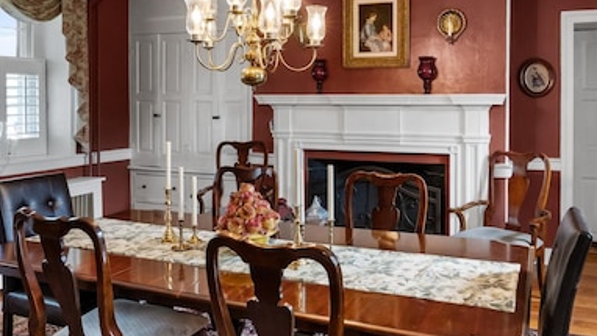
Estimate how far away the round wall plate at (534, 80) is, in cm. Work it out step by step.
Edge pixels: (536, 57), (536, 98)
Actual span ~ 32.0 cm
Span in the image = 98 - 57 = 41 px
Focal length ~ 570 px
Depth = focal length * actual span / span in the image = 570 * 32.0 / 41 = 444.9 cm
